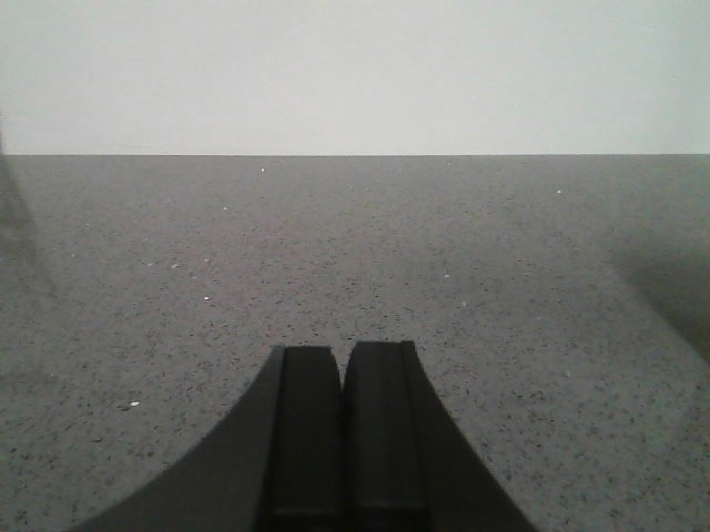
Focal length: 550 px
**Which sits closer to the camera, the spot at pixel x=302, y=244 or the spot at pixel x=246, y=44, in this frame?**
The spot at pixel x=302, y=244

**Which one's nearer, the spot at pixel x=191, y=64 or the spot at pixel x=292, y=467?**
The spot at pixel x=292, y=467

**What's the straight distance from the spot at pixel x=264, y=384 over to the spot at pixel x=216, y=378?**
Around 18.9 cm

**Quick one: depth of the spot at pixel x=665, y=133?**
Around 60.9 cm

**closer one? the spot at pixel x=216, y=378 / the spot at pixel x=264, y=384**
The spot at pixel x=264, y=384

**Estimate how far the spot at pixel x=191, y=64 lies from the spot at pixel x=292, y=467 in the physical scene.**
Around 57.8 cm

**Tell me the distance between the spot at pixel x=246, y=44 and the spot at pixel x=302, y=244.**
Around 27.7 cm

